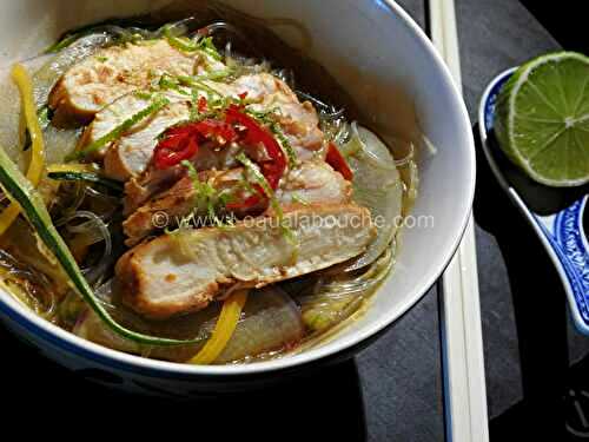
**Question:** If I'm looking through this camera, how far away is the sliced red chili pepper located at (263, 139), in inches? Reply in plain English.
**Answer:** Measured from the camera, the sliced red chili pepper located at (263, 139) is 15.4 inches away.

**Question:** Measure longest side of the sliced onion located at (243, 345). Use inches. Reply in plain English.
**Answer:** Taking its longest dimension, the sliced onion located at (243, 345) measures about 3.0 inches.

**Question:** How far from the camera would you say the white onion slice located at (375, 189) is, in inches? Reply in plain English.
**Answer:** Measured from the camera, the white onion slice located at (375, 189) is 16.8 inches away.

